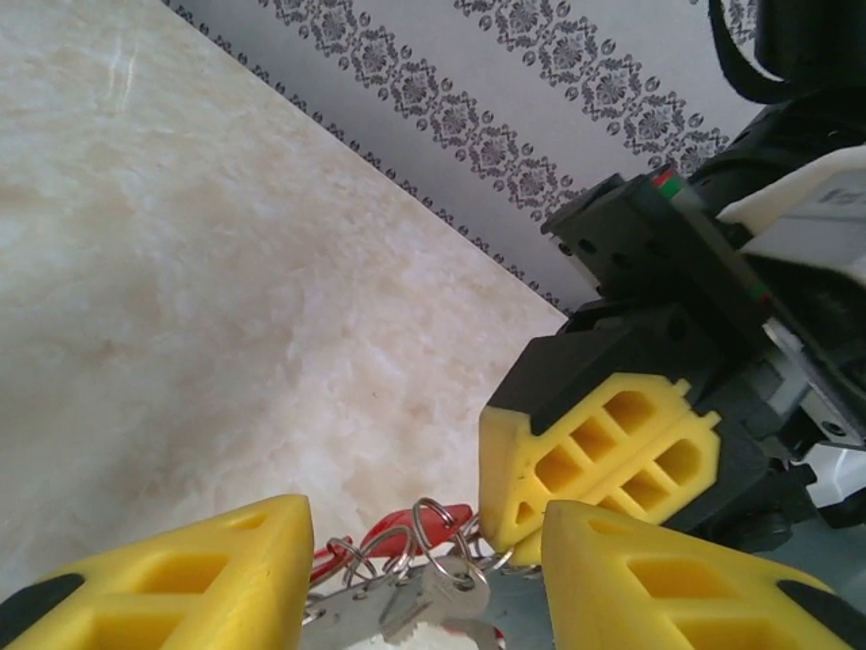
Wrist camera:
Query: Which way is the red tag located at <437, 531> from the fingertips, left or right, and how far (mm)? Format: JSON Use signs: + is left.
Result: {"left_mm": -3}
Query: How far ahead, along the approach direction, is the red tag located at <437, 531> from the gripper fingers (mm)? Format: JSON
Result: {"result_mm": 38}
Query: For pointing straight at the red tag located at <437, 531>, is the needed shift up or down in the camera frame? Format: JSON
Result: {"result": "down"}
